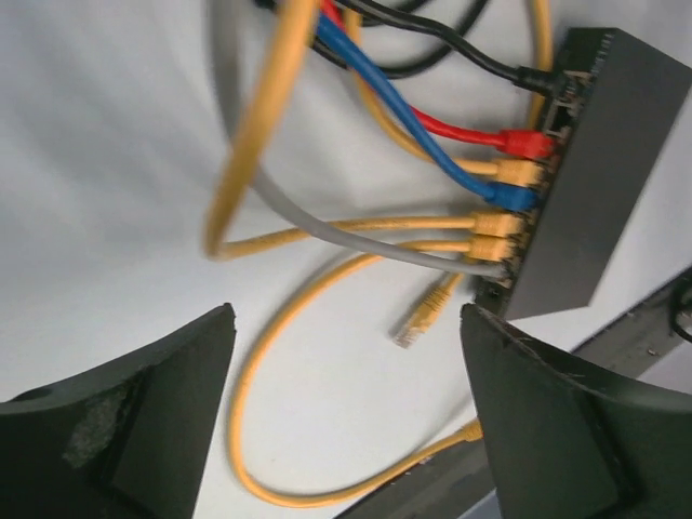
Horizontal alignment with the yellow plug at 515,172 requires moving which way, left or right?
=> right
